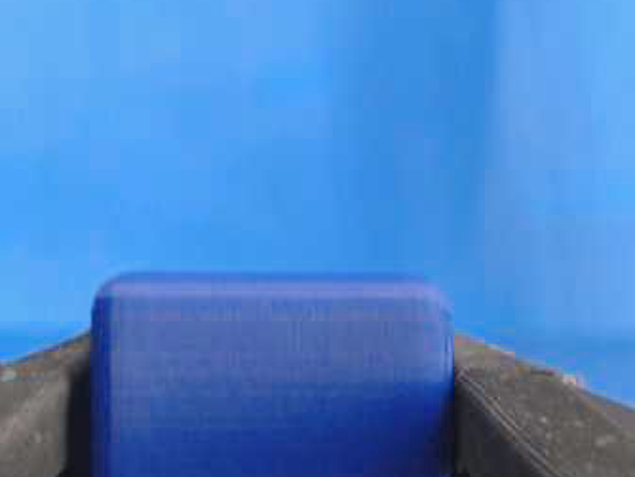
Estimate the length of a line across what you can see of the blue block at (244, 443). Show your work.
Actual span ≈ 4.2 cm
Edge pixels: (94, 443), (449, 443)
Span in the image = 449 - 94 = 355 px
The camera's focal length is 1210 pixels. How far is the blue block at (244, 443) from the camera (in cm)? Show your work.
Distance = focal length · actual span / span in the image = 1210 · 4.2 / 355 = 14.3 cm
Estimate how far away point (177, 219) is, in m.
0.423
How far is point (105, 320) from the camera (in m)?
0.143
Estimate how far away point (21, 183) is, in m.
0.423
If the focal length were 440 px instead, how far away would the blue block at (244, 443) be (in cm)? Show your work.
Distance = focal length · actual span / span in the image = 440 · 4.2 / 355 = 5.2 cm
